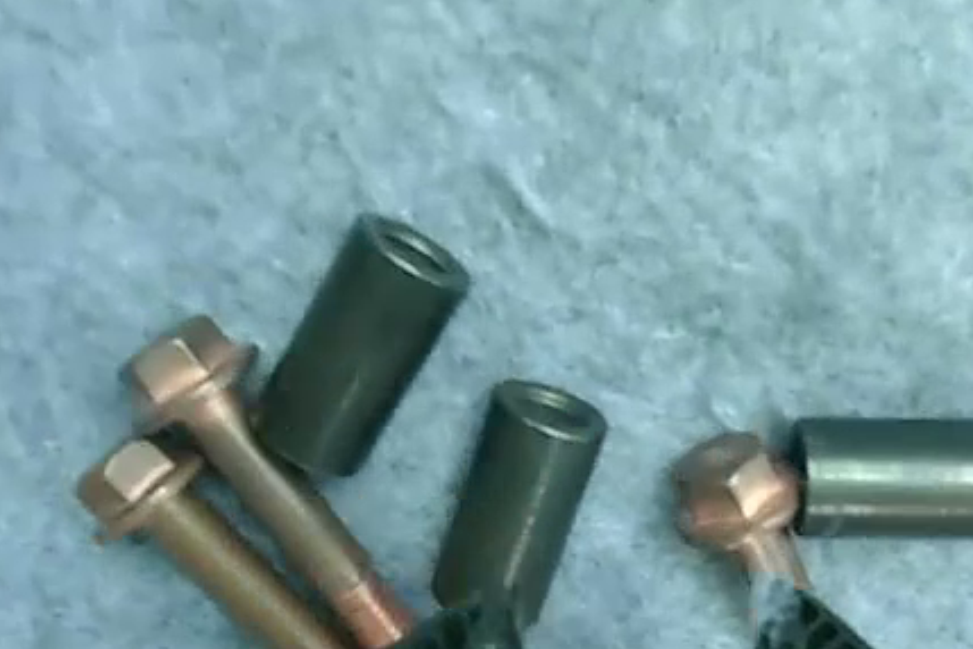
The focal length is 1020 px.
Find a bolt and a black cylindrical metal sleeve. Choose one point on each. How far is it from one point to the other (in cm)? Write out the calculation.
Bolt: pixel (134, 489), depth ≈ 14.7 cm
Black cylindrical metal sleeve: pixel (391, 289), depth ≈ 13.7 cm
Difference in the image plane ≈ 4.7 cm
Depth difference = 14.7 - 13.7 = 1.0 cm
Straight-line distance = sqrt(difference in the image plane^2 + depth difference^2) = sqrt(4.7^2 + 1.0^2) = 4.8 cm
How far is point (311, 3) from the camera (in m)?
0.139
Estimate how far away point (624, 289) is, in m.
0.151
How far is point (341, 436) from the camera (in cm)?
14.5
